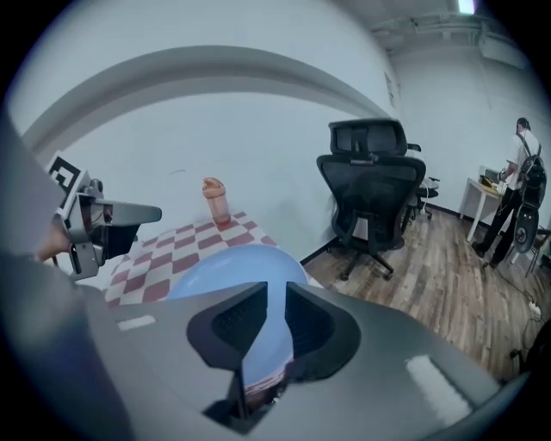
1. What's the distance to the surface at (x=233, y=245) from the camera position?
About 36.7 centimetres.
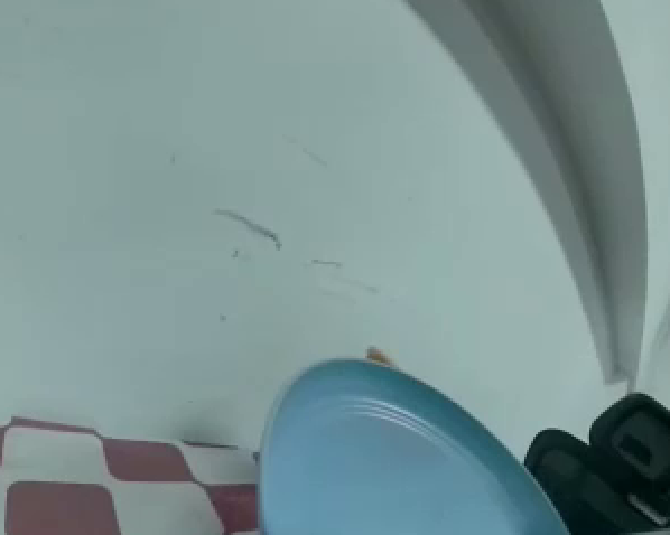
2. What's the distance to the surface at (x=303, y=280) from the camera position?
About 39.6 centimetres.
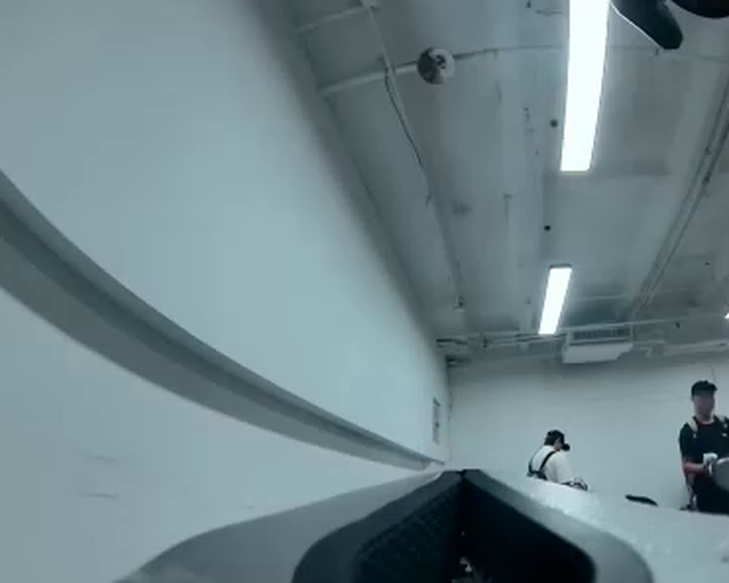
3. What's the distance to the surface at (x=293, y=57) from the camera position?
About 147.1 centimetres.
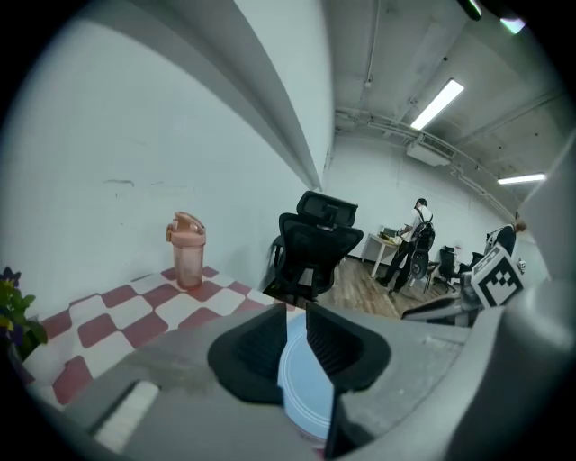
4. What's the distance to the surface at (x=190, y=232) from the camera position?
About 27.0 centimetres.
